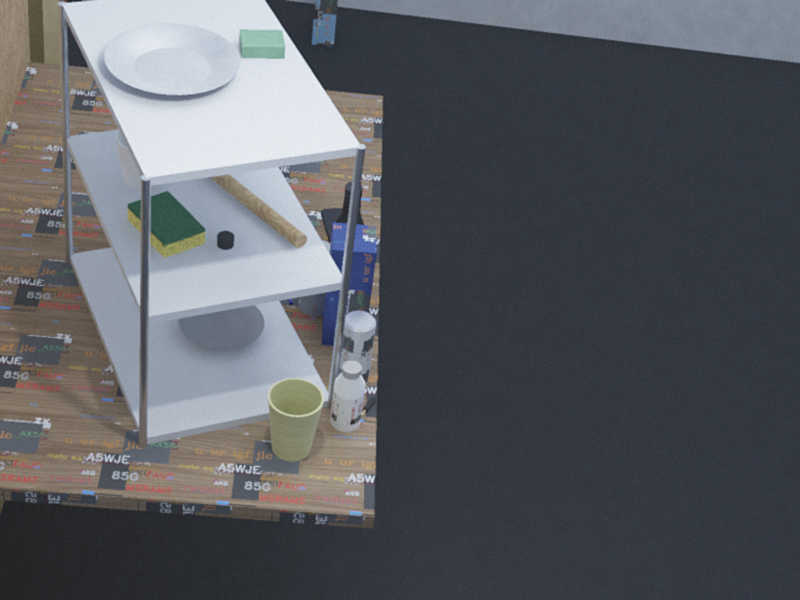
Input: i need the depth for the plate at pixel <224, 328>
Output: 2.67 m
Input: How far is it from the bottle at pixel <348, 398> over to the box at pixel <262, 44>?
Output: 0.57 m
Input: I want the depth gap: how far behind the box at pixel <262, 44> is point <77, 561>?
Output: 0.93 m
Input: Point <229, 151> vs point <516, 213>: is the first one farther from the camera? (Y/N)
Output: N
